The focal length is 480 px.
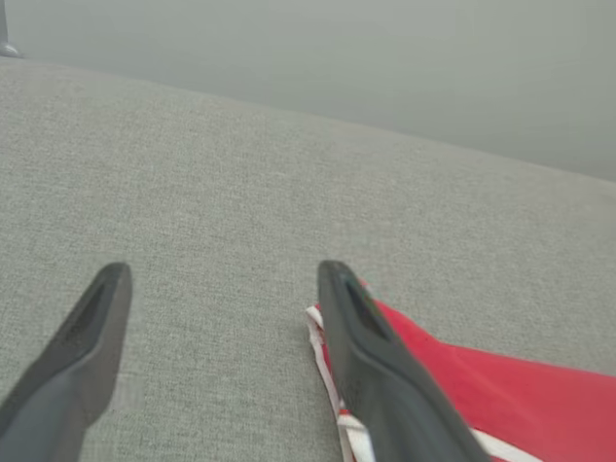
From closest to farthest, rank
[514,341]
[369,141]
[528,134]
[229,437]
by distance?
1. [229,437]
2. [514,341]
3. [369,141]
4. [528,134]

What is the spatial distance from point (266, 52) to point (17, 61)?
334mm

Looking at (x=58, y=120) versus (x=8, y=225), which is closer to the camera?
(x=8, y=225)

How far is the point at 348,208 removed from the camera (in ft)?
1.151

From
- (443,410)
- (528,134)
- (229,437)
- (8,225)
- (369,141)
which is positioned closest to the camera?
(443,410)

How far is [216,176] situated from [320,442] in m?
0.188

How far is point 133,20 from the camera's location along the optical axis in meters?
0.601

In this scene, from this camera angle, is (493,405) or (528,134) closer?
(493,405)

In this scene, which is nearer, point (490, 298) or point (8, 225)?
point (8, 225)

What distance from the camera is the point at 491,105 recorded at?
0.722m

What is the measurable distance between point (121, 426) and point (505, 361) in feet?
0.692

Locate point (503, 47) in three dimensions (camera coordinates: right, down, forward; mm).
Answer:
(243, -233, 666)

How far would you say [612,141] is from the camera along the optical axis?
77.4 centimetres

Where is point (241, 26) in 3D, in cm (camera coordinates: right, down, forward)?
(-8.6, -26.7, 61.9)

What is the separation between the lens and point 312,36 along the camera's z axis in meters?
0.637

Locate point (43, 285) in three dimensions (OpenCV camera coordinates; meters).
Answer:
(-0.137, 0.028, 0.226)

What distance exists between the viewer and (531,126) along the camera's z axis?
749mm

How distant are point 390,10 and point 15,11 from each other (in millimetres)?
492

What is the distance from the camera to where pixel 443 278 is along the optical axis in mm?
328

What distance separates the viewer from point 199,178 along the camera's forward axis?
12.76 inches

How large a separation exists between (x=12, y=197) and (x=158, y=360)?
141 millimetres

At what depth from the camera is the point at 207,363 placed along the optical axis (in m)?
0.229

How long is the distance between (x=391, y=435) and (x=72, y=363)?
5.1 cm
